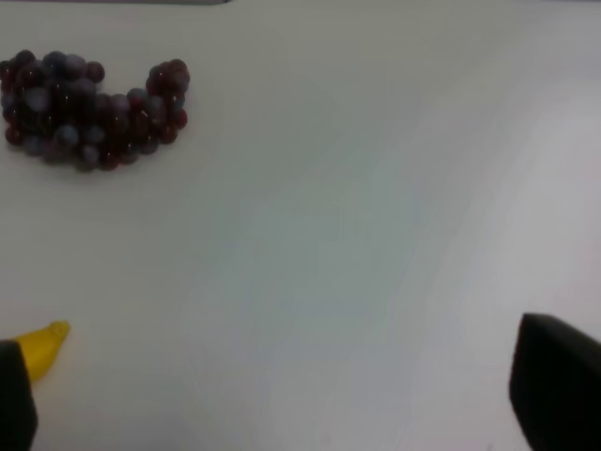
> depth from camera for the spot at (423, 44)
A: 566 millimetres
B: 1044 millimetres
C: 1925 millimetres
A
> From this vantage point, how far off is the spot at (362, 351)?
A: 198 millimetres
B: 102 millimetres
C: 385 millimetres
C
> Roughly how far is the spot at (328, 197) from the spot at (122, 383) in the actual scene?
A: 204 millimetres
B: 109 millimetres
A
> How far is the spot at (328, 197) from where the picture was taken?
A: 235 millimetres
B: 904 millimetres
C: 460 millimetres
C
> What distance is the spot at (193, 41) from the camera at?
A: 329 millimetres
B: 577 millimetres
B
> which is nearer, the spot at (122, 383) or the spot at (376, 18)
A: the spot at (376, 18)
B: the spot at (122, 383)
B
